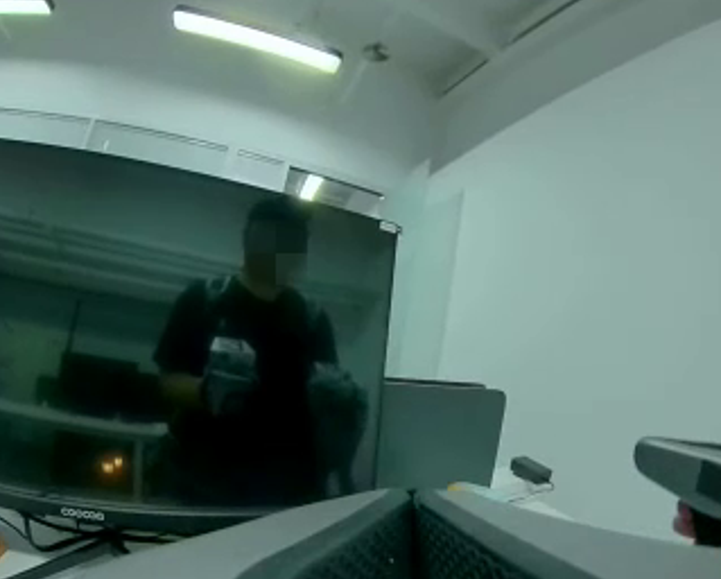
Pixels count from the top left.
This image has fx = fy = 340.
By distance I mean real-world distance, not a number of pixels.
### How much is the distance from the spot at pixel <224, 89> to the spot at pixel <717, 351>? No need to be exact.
4.3 meters

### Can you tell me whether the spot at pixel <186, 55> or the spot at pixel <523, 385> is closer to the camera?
the spot at pixel <523, 385>

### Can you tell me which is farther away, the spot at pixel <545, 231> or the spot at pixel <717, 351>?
the spot at pixel <545, 231>

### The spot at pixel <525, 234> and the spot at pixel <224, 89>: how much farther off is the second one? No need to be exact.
1.2 meters

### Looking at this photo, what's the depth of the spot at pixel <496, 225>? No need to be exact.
2.3 meters

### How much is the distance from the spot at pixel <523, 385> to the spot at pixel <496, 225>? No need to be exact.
1.2 meters

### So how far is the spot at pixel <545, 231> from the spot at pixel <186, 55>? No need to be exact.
3.8 meters

